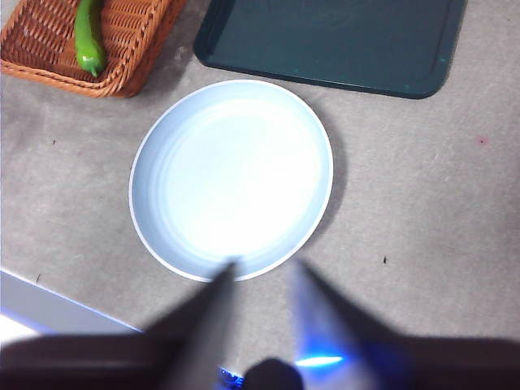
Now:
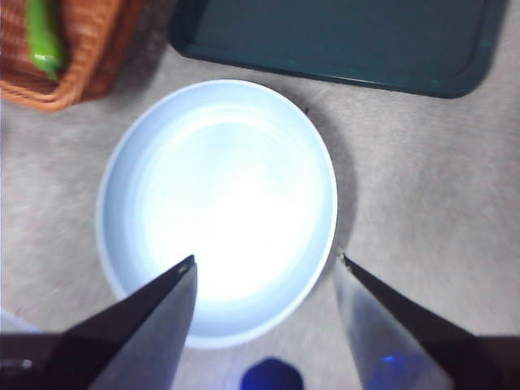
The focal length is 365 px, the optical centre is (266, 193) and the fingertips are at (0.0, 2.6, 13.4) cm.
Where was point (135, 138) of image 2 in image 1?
[163, 125]
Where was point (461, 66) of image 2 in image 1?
[425, 75]
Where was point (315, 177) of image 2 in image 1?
[314, 156]
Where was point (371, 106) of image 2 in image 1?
[357, 104]
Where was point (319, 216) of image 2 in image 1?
[317, 185]
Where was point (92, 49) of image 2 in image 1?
[134, 49]
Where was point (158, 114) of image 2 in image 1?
[185, 105]
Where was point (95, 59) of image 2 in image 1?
[138, 58]
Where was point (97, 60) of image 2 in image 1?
[139, 59]
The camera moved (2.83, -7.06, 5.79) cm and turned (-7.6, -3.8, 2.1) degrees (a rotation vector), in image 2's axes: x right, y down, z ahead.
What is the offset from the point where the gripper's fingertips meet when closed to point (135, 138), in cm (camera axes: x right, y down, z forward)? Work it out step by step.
Same point in image 1: (163, 125)
Lens distortion: small
Corrected for the turn = (163, 125) rotated by (7.6, 3.8, -2.1) degrees = (182, 78)
Shift in y = 78 - 138 = -60 px
Pixels from centre = 78 - 193 = -115 px
Depth = (focal length * move down - pixels from centre * move ahead) / shift = (365 * (-7.06) - (-115) * 5.79) / (-60) = (-2576.9 - (-665.85)) / (-60) = -1911.05 / (-60) = 31.9 cm
Right of the camera = (x - centre x) * depth / focal length = (135 - 266) * 31.9 / 365 = -11.4 cm
Down from the camera = (y - centre y) * depth / focal length = (138 - 193) * 31.9 / 365 = -4.8 cm
Offset = (right, down, depth) - fingertips = (-11.4, -4.8, 31.9) - (0.0, 2.6, 13.4) = (-11.4, -7.4, 18.5) cm
Would the fingertips close on that exact spot? no
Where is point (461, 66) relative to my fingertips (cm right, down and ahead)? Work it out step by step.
Same point in image 1: (425, 75)
Lens distortion: small
Corrected for the turn = (425, 75) rotated by (7.6, 3.8, -2.1) degrees = (459, 7)
Shift in y = 7 - 66 = -59 px
Pixels from centre = 7 - 193 = -186 px
Depth = (focal length * move down - pixels from centre * move ahead) / shift = (365 * (-7.06) - (-186) * 5.79) / (-59) = (-2576.9 - (-1076.94)) / (-59) = -1499.96 / (-59) = 25.4 cm
Right of the camera ≈ 13.4 cm
Down from the camera ≈ -8.8 cm
Offset = (right, down, depth) - fingertips = (13.4, -8.8, 25.4) - (0.0, 2.6, 13.4) = (13.4, -11.4, 12.0) cm
Would the fingertips close on that exact spot? no
